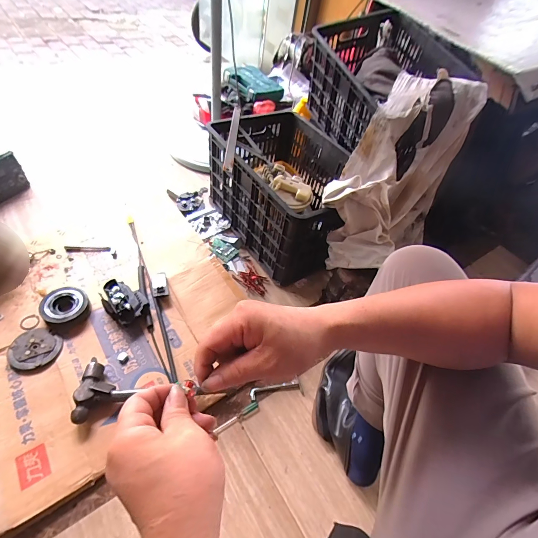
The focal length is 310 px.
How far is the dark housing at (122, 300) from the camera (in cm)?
79.3
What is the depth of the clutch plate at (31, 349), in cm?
71.5
